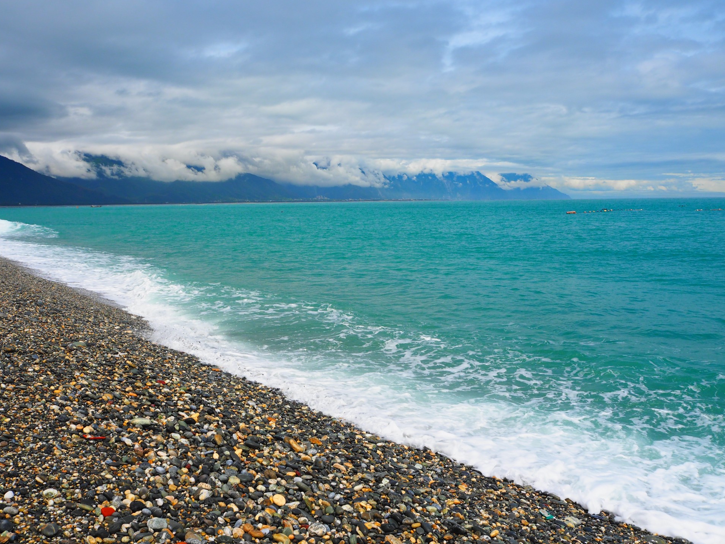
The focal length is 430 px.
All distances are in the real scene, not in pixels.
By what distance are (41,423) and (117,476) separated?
2365 millimetres

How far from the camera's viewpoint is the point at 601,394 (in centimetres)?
1386

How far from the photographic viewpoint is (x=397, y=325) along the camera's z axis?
68.4ft

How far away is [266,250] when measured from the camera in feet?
174

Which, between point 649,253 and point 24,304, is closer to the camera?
point 24,304

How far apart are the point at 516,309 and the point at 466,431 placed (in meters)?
14.3

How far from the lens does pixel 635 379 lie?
14.9 m

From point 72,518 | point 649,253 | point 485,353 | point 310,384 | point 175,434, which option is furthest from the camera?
point 649,253

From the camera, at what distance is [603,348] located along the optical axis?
17911 millimetres

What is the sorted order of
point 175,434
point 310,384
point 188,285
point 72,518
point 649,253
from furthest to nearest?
point 649,253 → point 188,285 → point 310,384 → point 175,434 → point 72,518

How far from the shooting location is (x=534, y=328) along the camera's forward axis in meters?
20.5

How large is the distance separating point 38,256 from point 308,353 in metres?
39.4

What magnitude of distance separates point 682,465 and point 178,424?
11264 millimetres

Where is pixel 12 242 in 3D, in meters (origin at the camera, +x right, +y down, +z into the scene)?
(-44.83, -3.74, 55.38)

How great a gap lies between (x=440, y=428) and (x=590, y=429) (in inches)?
165

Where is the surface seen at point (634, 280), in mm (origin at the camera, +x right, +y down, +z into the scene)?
(20991, 694, 33170)

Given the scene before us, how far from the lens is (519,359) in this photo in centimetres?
1672

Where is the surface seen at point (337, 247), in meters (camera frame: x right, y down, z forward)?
(-3.26, -3.23, 56.47)

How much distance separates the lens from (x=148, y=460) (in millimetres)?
7215

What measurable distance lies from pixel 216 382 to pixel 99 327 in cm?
758

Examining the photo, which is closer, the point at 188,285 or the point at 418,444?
the point at 418,444

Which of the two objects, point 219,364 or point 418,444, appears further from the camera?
point 219,364

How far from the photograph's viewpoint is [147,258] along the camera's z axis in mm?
43331
